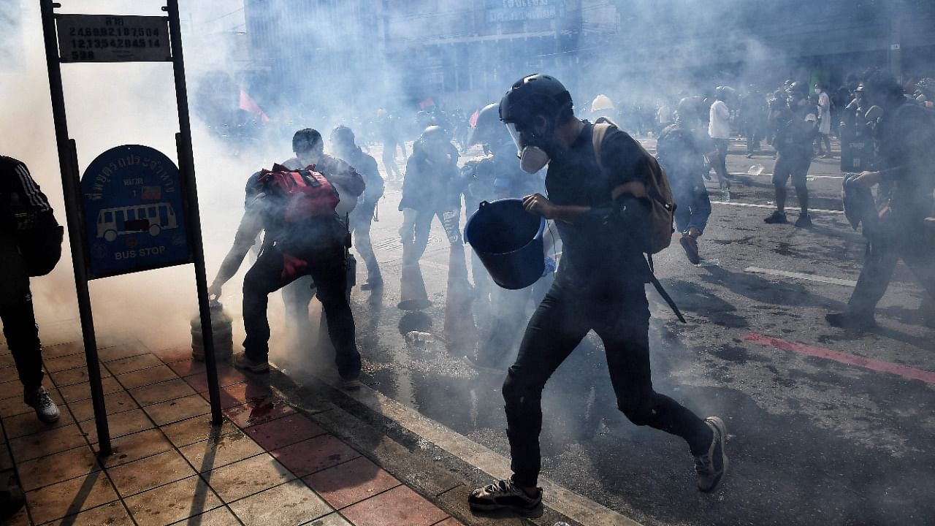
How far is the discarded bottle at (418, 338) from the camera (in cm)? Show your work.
Edges: (405, 337), (435, 339)
True size: about 22.7 cm
Size in pixels = sqrt((435 - 405)^2 + (339 - 337)^2) = 30 px
Focal length: about 730 px
Depth = focal length * true size / size in pixels = 730 * 22.7 / 30 = 552.4 cm
